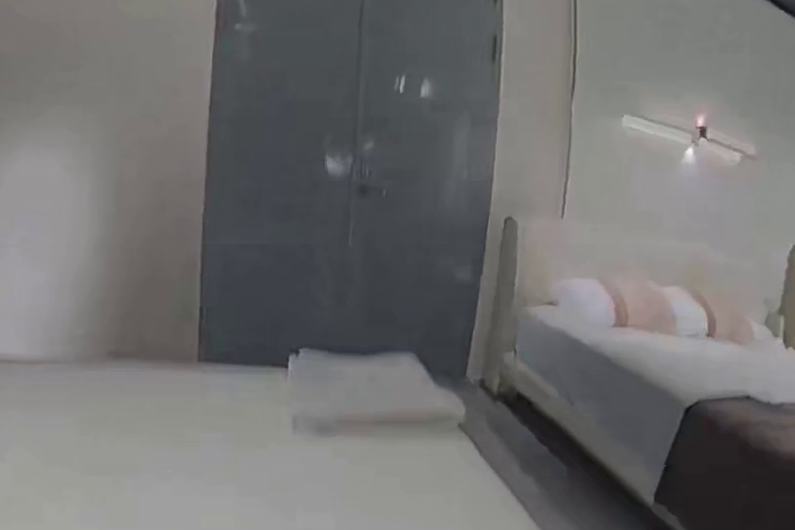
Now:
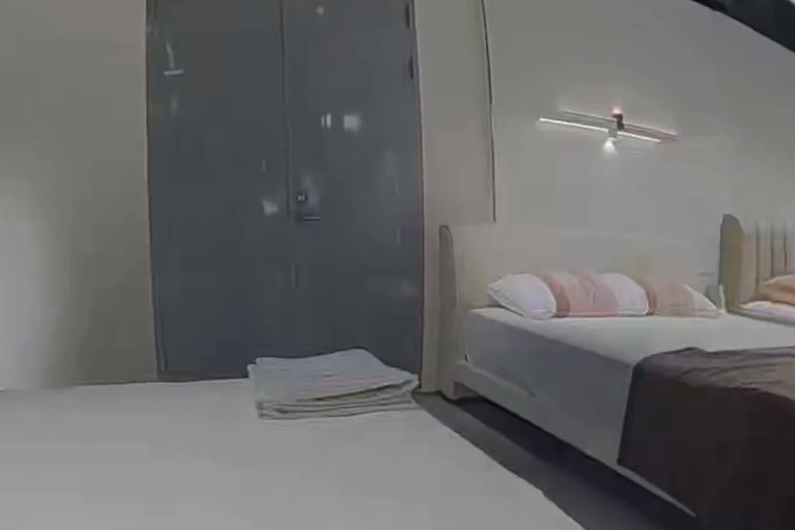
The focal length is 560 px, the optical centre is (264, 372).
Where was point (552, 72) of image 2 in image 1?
[639, 70]
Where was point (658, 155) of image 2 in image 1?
[737, 171]
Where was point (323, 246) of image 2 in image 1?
[382, 222]
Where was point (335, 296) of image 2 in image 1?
[388, 275]
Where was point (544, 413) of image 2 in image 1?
[586, 431]
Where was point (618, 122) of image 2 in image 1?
[701, 133]
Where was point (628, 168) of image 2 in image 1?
[705, 180]
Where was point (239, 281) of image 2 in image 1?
[292, 249]
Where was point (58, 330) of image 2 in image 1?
[102, 279]
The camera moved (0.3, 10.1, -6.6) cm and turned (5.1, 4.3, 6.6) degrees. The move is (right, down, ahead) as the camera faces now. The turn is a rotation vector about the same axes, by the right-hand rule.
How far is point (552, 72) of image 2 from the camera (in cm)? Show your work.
In image 1: (639, 70)
Lens distortion: too large to triangulate
Depth by eye ≈ 276.8 cm
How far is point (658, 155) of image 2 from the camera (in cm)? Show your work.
In image 1: (737, 171)
Lens distortion: too large to triangulate
Depth by eye ≈ 293.0 cm
